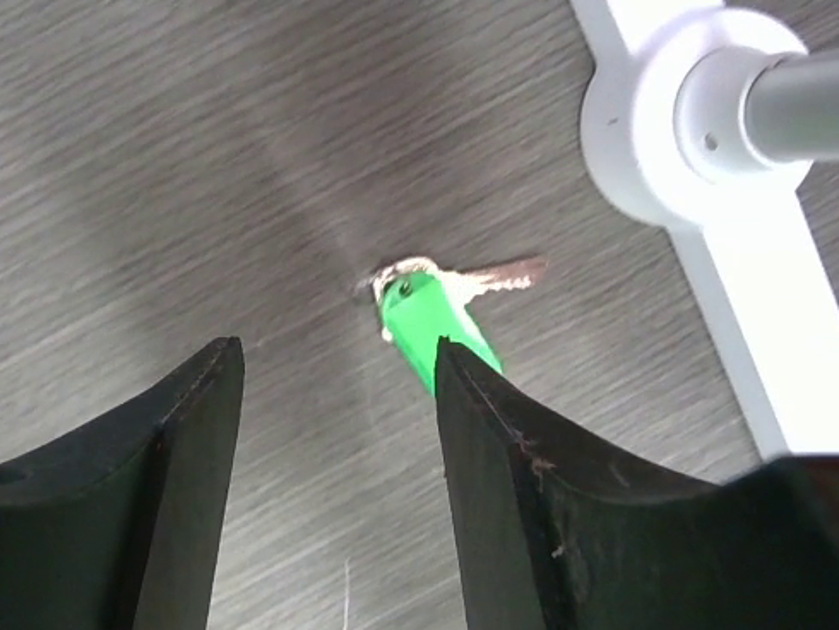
Sideways adjustment for the green tag seen at <418, 310> (millimetres)?
=> right by 23
What's the along-axis gap between the gripper tips and the green tag seen at <418, 310> (millimetres)? Number only.
=> 36
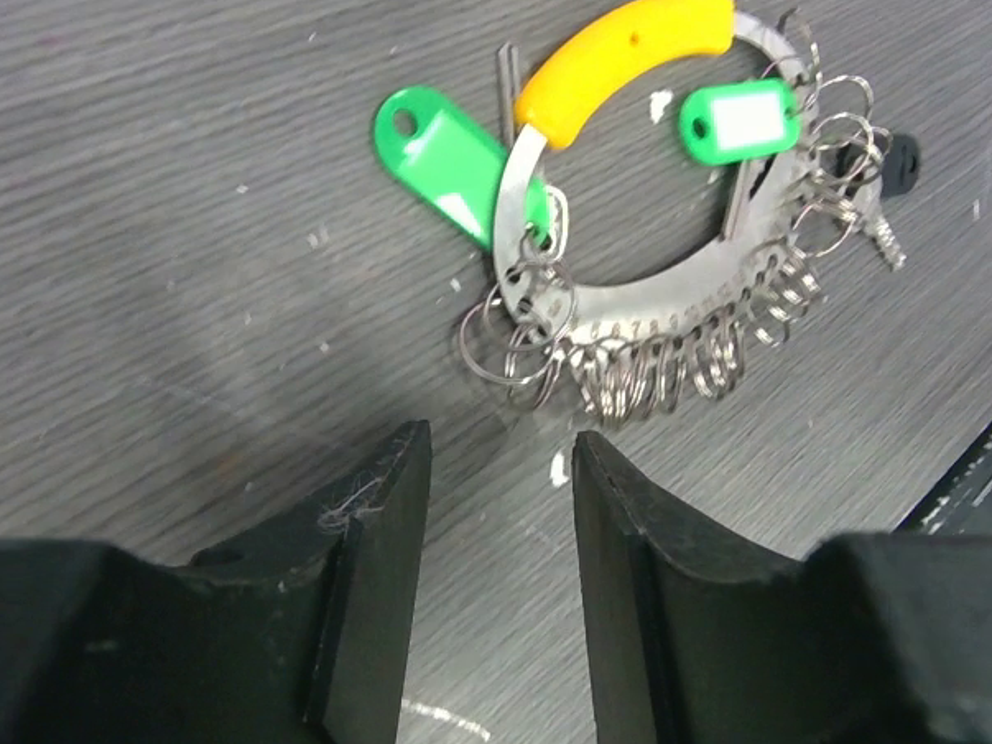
Sideways adjustment for the green tag seen at <731, 124> (millimetres)?
=> right by 67
What's the along-axis gap between the gripper tips and the green tag seen at <731, 124> (millimetres)? Number only.
=> 90
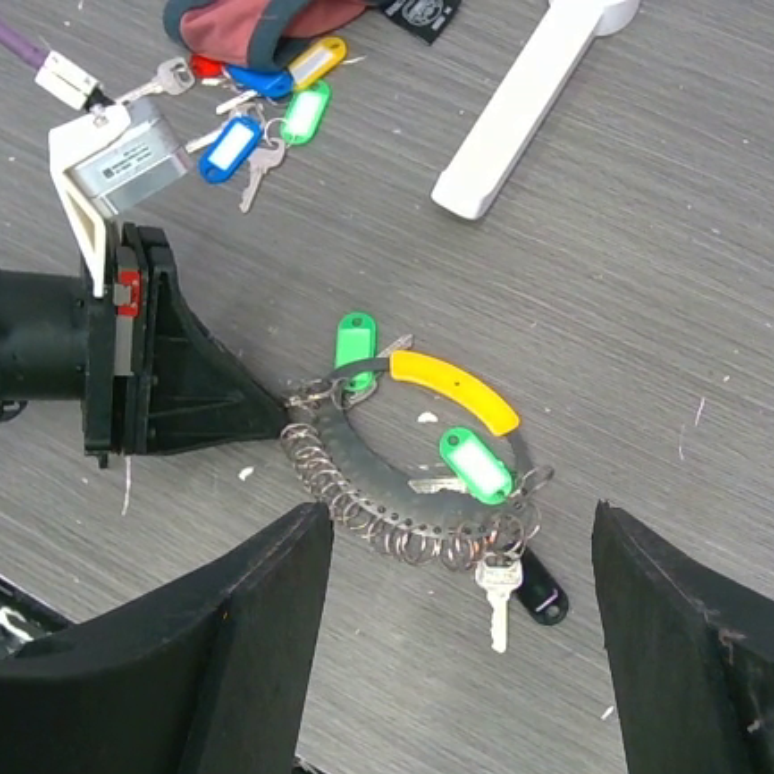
Sideways adjustment for the green tag seen at <310, 102> (millimetres)?
=> left by 98
What's the along-axis gap between the gripper tips and the bare silver key seen at <501, 581> (millimetres)? Number only.
=> 99
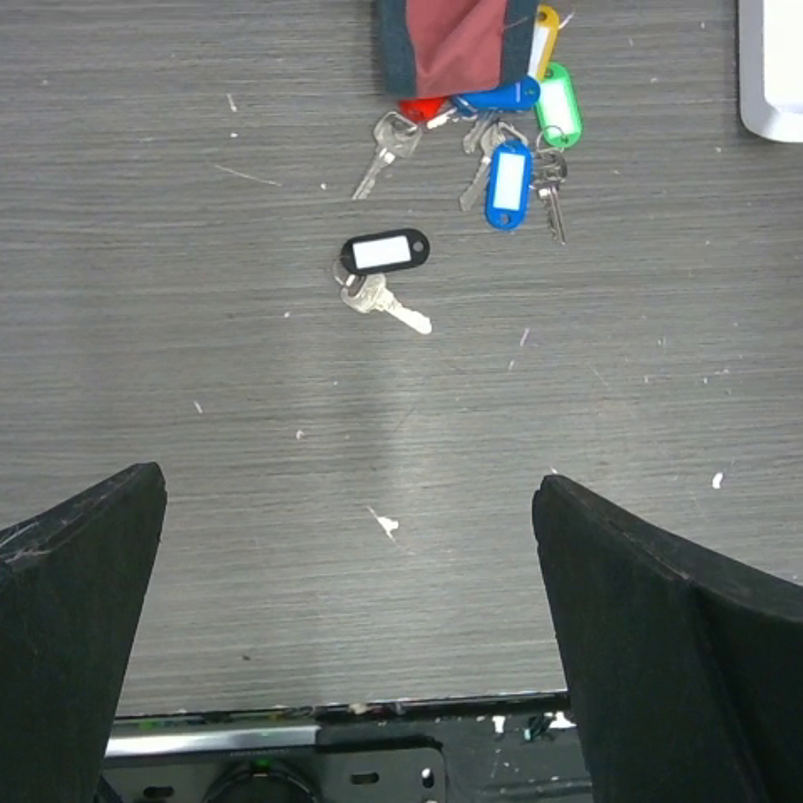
Sideways adjustment for the green-tagged key seen at <559, 109> (millimetres)?
=> right by 114
What's the along-axis gap between the gripper tips and the green-tagged key seen at <559, 109> (millimetres)? Number only.
=> 273
